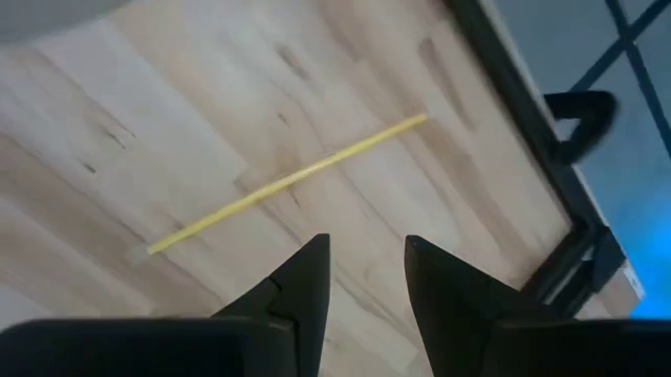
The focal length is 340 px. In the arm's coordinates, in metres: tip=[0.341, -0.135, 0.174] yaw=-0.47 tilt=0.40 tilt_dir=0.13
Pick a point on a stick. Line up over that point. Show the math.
Stick: at (283, 183)
Where the gripper would land: (272, 182)
Gap right in the image ~ 0.009 m
Gap up in the image ~ -0.002 m
Image right, in the arm's axes = (cos(yaw), sin(yaw)) = (cos(-0.47), sin(-0.47)) = (0.892, -0.453)
Image up, in the arm's axes = (-sin(yaw), cos(yaw)) = (0.453, 0.892)
Move = gap right * image right + gap up * image up = 0.009 * (0.892, -0.453) + (-0.002) * (0.453, 0.892) = (0.007, -0.006) m
New position = tip + move = (0.341, -0.135) + (0.007, -0.006) = (0.348, -0.141) m
Length of the move = sqrt(0.007**2 + (-0.006)**2) = 0.009 m
Lined up before moving (within 0.02 m)? 0.009 < 0.02, so yes
